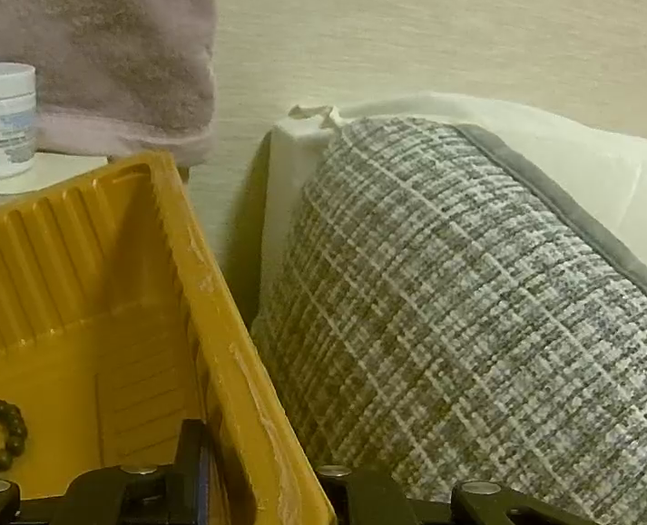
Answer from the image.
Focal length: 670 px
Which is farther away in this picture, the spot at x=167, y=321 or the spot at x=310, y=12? the spot at x=310, y=12
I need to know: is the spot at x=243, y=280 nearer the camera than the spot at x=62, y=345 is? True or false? false
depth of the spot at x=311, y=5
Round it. approximately 0.45 m
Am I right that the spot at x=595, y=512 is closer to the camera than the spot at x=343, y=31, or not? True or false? true
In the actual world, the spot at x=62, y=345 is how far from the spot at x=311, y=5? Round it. approximately 0.29 m
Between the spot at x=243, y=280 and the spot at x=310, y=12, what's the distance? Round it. approximately 0.20 m
